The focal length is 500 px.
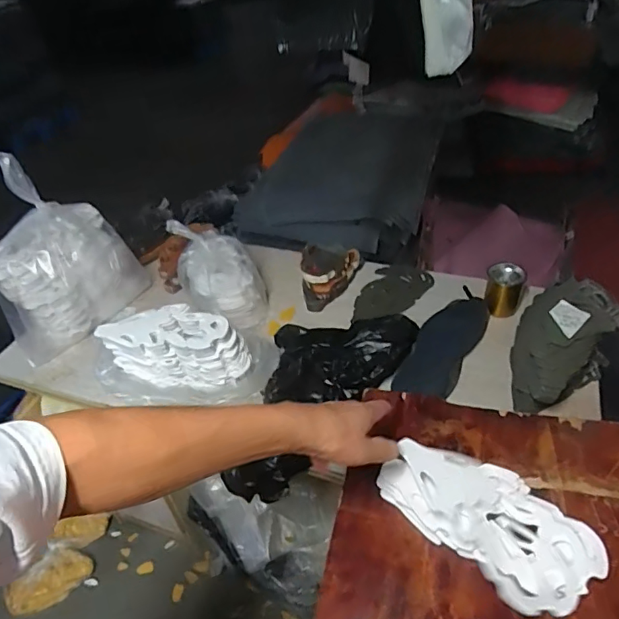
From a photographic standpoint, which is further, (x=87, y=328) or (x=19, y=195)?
(x=87, y=328)

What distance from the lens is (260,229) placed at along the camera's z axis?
6.052 feet

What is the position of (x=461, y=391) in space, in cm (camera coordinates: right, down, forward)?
(27.7, 14.9, 90.5)

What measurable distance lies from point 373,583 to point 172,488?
0.268 meters

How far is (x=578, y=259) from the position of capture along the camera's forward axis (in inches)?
70.53

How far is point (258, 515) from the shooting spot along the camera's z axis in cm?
113.7

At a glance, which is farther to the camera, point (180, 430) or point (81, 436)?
point (180, 430)

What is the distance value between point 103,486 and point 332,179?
4.953 ft

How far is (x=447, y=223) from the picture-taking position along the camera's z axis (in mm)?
2256

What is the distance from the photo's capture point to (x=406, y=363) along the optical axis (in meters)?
0.936

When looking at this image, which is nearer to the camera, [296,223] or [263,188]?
[296,223]

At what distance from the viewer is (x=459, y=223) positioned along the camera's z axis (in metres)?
2.278

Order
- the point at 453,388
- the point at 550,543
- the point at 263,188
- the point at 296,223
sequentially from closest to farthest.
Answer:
the point at 550,543
the point at 453,388
the point at 296,223
the point at 263,188

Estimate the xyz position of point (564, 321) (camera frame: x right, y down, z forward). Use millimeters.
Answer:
(404, 19, 786)

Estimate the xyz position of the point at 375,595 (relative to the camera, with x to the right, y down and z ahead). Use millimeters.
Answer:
(72, 312, 542)

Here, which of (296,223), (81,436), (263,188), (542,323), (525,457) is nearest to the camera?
(81,436)

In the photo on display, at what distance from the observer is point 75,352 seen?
1097mm

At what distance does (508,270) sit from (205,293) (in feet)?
2.031

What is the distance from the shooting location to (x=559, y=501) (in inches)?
23.60

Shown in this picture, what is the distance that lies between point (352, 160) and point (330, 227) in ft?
1.001

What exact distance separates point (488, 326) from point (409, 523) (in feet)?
1.764

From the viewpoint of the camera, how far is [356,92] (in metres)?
2.656

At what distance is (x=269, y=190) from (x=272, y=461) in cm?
128.1
